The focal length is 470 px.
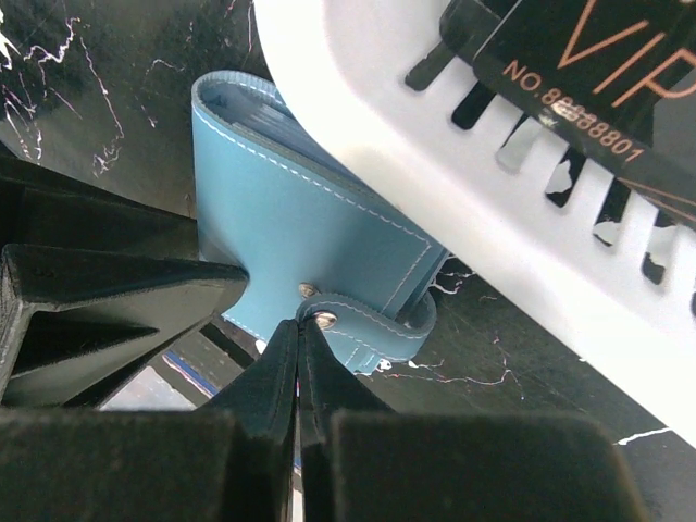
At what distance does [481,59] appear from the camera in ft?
0.241

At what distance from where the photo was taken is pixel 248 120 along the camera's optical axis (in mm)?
122

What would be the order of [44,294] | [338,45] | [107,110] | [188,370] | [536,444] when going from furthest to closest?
[188,370]
[107,110]
[44,294]
[338,45]
[536,444]

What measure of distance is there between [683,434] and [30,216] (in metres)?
0.167

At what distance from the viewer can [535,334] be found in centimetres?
13.8

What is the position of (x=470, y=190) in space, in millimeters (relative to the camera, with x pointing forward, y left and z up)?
(70, -17, 10)

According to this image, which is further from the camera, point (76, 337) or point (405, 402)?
point (405, 402)

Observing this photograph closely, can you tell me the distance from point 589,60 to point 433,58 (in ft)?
0.078

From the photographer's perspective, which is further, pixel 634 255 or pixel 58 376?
pixel 58 376

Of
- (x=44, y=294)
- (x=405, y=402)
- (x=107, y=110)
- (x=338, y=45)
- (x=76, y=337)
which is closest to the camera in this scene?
(x=338, y=45)

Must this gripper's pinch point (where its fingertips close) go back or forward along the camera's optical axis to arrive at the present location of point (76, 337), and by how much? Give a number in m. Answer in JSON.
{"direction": "back", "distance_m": 0.024}

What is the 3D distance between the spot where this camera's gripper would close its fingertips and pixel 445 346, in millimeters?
51

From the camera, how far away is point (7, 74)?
0.598 feet

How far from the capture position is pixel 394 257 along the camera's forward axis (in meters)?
0.127

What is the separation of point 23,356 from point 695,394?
0.138 metres

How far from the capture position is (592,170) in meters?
0.084

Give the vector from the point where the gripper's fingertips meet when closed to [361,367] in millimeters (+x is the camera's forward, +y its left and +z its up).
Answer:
(9, -20, -15)

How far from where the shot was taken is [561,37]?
0.067 meters

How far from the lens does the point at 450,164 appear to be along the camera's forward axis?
7.0 centimetres

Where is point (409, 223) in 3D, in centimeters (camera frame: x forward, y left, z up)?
(11.7, -1.5, 0.9)

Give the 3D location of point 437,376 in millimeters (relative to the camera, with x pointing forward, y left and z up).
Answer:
(176, -32, -42)

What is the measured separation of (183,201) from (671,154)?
6.13 inches

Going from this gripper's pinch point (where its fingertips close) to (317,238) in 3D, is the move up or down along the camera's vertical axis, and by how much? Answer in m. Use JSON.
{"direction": "up", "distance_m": 0.027}

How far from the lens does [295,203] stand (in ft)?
0.421

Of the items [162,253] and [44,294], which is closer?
[44,294]

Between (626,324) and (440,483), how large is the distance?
2.06 inches

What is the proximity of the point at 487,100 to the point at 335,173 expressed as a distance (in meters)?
0.048
